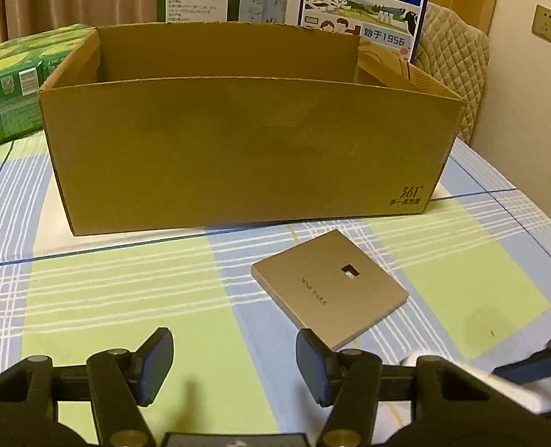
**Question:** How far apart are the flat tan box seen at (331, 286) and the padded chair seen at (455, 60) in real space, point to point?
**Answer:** 80.2 cm

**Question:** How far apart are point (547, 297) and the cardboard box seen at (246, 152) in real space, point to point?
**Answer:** 32.4 cm

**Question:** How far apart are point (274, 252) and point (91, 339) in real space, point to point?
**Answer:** 15.2 cm

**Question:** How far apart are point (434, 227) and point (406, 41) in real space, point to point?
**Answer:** 41.3 cm

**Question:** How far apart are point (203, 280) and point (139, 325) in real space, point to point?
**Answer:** 5.8 cm

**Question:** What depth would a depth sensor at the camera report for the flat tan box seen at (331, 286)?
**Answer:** 25.8 cm

